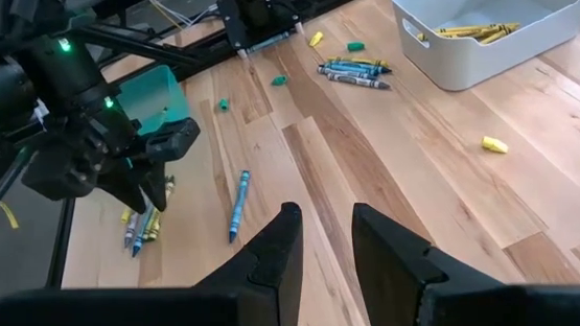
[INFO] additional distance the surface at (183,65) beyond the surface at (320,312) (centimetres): 28.4
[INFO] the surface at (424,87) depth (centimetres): 41.3
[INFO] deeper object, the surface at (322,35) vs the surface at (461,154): surface at (322,35)
